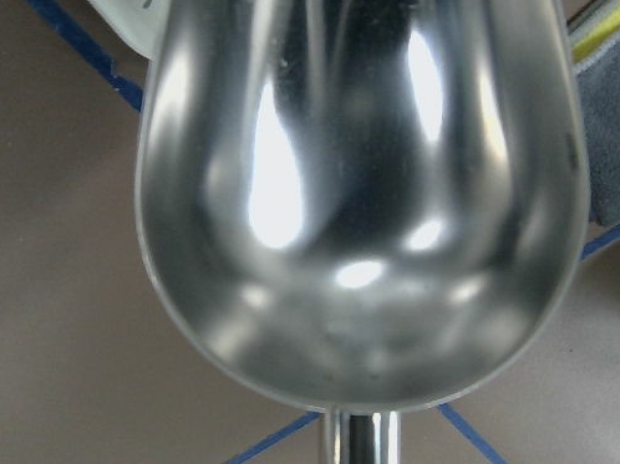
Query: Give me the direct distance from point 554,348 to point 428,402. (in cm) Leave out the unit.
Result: 31.9
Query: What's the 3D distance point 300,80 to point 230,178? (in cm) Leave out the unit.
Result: 3.2
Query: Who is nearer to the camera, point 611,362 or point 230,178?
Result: point 230,178
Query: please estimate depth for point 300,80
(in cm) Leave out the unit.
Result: 15.3
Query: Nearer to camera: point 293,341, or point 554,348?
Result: point 293,341
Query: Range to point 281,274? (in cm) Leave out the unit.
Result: 14.9
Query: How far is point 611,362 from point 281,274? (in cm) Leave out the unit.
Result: 38.1
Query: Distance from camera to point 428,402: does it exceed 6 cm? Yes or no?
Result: Yes
